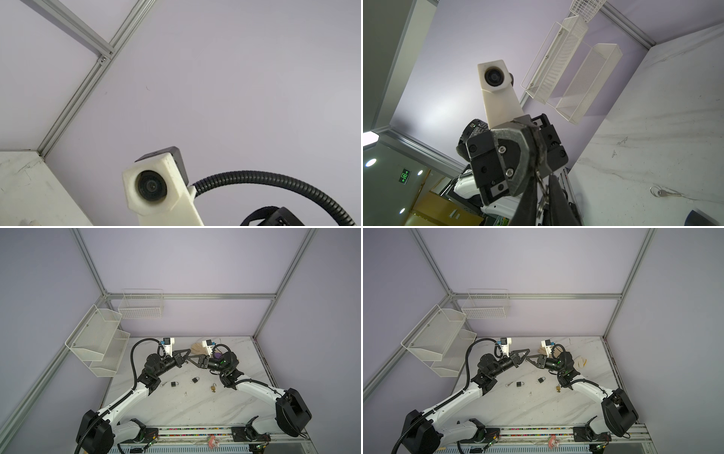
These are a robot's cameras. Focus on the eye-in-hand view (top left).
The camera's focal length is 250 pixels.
pixel (50, 46) distance to camera (cm): 59.1
depth reading for pixel (345, 86) (cm): 69.7
lens-to-pixel (98, 7) distance (cm): 63.5
